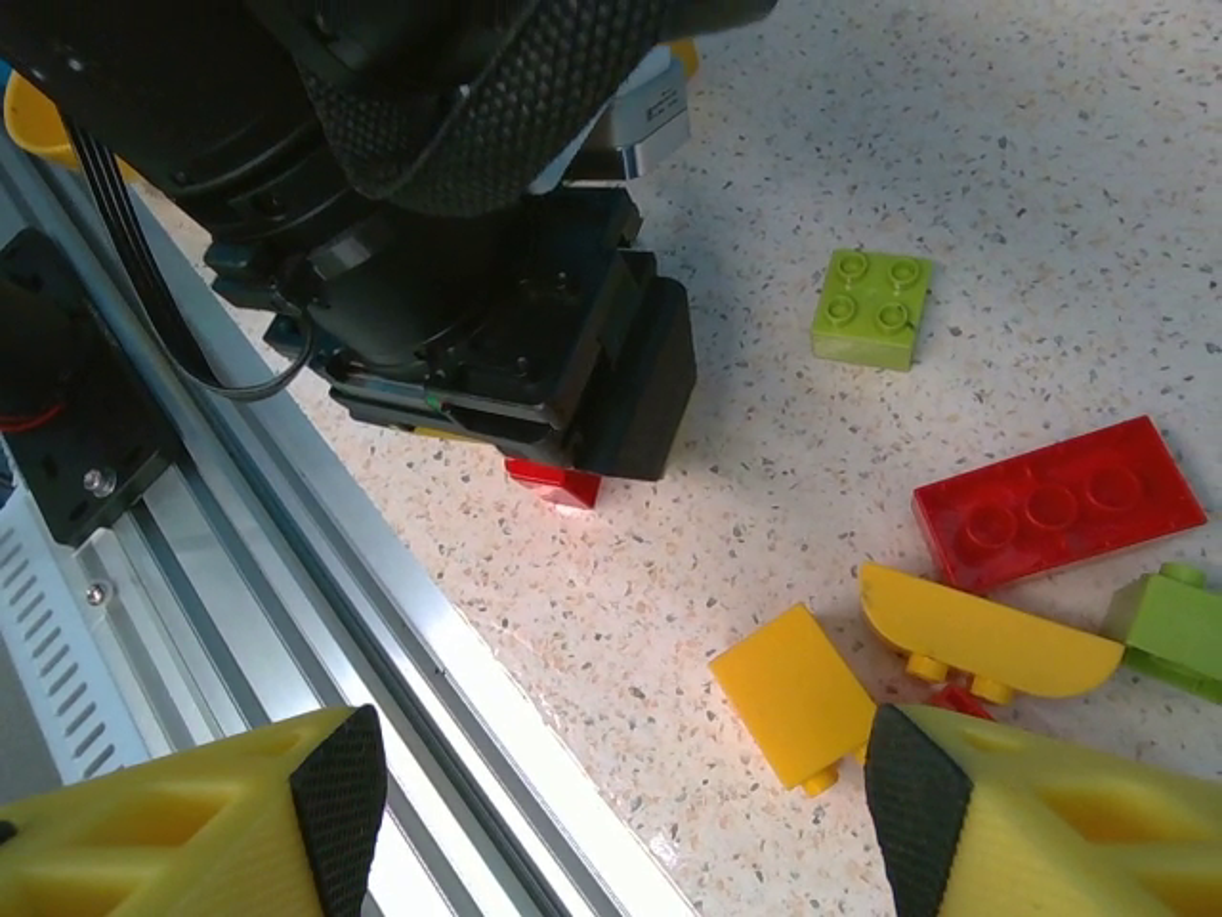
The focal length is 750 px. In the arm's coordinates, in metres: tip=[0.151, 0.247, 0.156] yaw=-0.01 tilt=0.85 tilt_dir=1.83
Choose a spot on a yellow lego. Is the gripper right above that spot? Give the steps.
Yellow lego: at (804, 707)
Going straight down, the gripper lands at: (753, 740)
Gap right in the picture ≈ 0.014 m
Gap up in the picture ≈ 0.007 m
Picture right, in the arm's axes = (cos(yaw), sin(yaw)) = (cos(-0.01), sin(-0.01)) = (1.000, -0.010)
Picture up, in the arm's axes = (-sin(yaw), cos(yaw)) = (0.010, 1.000)
Move = gap right · picture right + gap up · picture up = 0.014 · (1.000, -0.010) + 0.007 · (0.010, 1.000) = (0.014, 0.007) m
Goal = tip + move = (0.151, 0.247) + (0.014, 0.007) = (0.165, 0.254) m
Distance to move = √(0.014² + 0.007²) = 0.016 m
Lined up (within 0.02 m)? 0.016 < 0.02, so yes
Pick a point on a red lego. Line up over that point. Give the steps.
Red lego: at (1093, 495)
Going straight down, the gripper lands at: (753, 740)
Gap right in the picture ≈ 0.093 m
Gap up in the picture ≈ 0.060 m
Picture right, in the arm's axes = (cos(yaw), sin(yaw)) = (cos(-0.01), sin(-0.01)) = (1.000, -0.010)
Picture up, in the arm's axes = (-sin(yaw), cos(yaw)) = (0.010, 1.000)
Move = gap right · picture right + gap up · picture up = 0.093 · (1.000, -0.010) + 0.060 · (0.010, 1.000) = (0.094, 0.059) m
Goal = tip + move = (0.151, 0.247) + (0.094, 0.059) = (0.245, 0.306) m
Distance to move = √(0.094² + 0.059²) = 0.111 m
Lined up already (within 0.02 m)? 0.111 ≥ 0.02, so no
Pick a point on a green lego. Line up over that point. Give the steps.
Green lego: at (871, 304)
Going straight down, the gripper lands at: (753, 740)
Gap right in the picture ≈ 0.045 m
Gap up in the picture ≈ 0.129 m
Picture right, in the arm's axes = (cos(yaw), sin(yaw)) = (cos(-0.01), sin(-0.01)) = (1.000, -0.010)
Picture up, in the arm's axes = (-sin(yaw), cos(yaw)) = (0.010, 1.000)
Move = gap right · picture right + gap up · picture up = 0.045 · (1.000, -0.010) + 0.129 · (0.010, 1.000) = (0.046, 0.129) m
Goal = tip + move = (0.151, 0.247) + (0.046, 0.129) = (0.197, 0.376) m
Distance to move = √(0.046² + 0.129²) = 0.137 m
Lined up already (within 0.02 m)? 0.137 ≥ 0.02, so no
